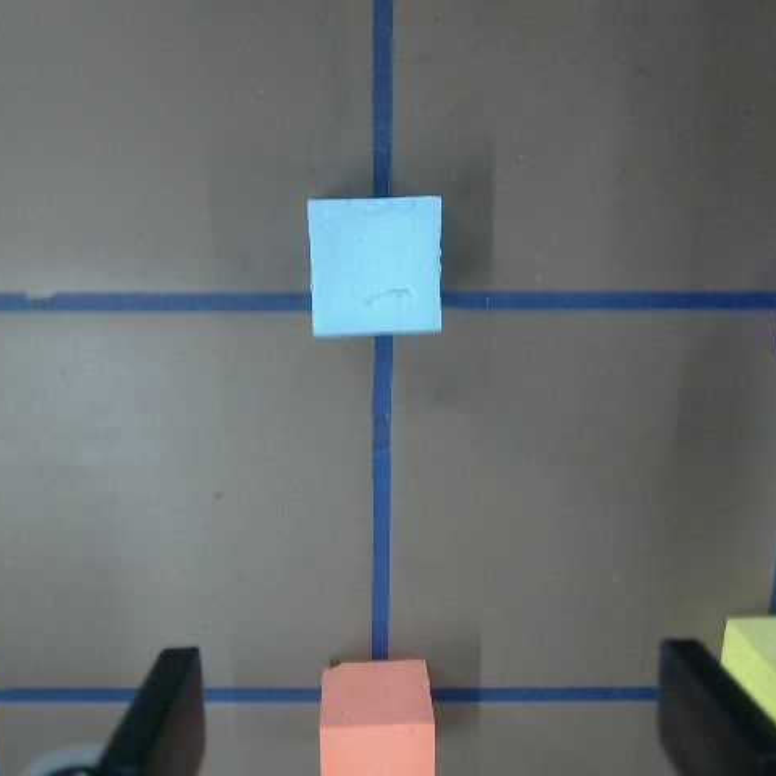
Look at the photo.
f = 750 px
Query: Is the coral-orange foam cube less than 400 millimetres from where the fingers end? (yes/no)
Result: yes
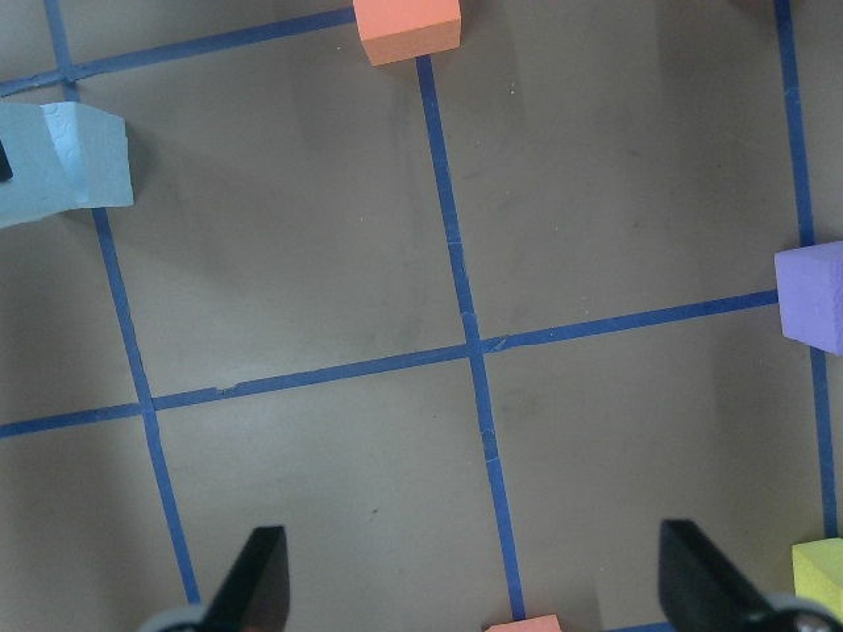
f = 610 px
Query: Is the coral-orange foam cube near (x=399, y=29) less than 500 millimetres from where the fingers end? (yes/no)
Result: yes
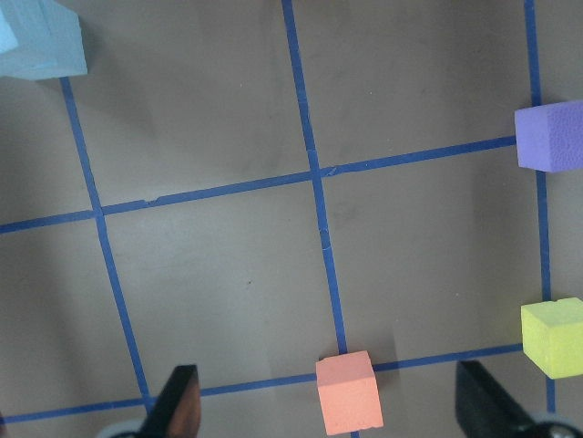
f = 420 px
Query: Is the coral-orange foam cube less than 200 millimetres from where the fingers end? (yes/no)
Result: no
